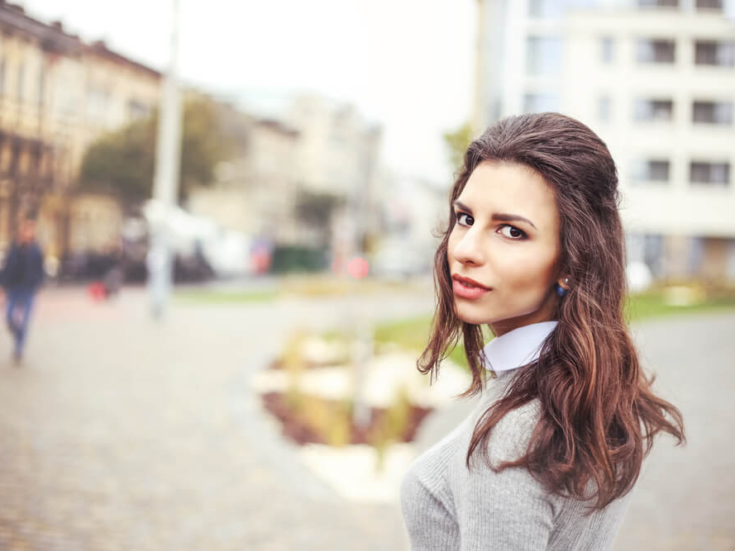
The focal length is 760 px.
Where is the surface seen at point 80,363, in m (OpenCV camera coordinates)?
(-4.19, 1.28, 10.99)

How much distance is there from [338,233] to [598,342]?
45.8 ft

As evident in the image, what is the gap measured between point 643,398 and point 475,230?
565 mm

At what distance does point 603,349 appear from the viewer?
51.2 inches

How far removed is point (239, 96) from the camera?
40791mm

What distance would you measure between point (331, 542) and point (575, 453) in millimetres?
3790

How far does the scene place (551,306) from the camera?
137cm

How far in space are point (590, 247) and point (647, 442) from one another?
53cm

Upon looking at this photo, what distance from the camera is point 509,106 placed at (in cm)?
455

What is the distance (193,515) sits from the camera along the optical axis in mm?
5068

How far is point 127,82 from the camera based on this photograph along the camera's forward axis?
29.7 ft

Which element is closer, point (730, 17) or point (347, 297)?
point (730, 17)

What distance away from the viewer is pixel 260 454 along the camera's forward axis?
263 inches

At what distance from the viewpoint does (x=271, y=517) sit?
5094 mm

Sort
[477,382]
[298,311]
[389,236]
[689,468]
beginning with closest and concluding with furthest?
[477,382] → [689,468] → [298,311] → [389,236]

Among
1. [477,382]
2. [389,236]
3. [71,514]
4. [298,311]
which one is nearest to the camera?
[477,382]

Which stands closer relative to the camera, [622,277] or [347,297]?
[622,277]

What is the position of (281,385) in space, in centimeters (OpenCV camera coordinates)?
(-116, 148, 1016)

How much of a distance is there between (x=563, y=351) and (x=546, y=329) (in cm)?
6

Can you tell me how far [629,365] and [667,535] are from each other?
3.95 metres

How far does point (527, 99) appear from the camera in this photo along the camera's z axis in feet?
15.3

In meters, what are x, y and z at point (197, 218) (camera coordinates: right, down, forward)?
(-8.98, -3.01, 39.76)

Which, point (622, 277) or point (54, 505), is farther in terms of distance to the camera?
point (54, 505)
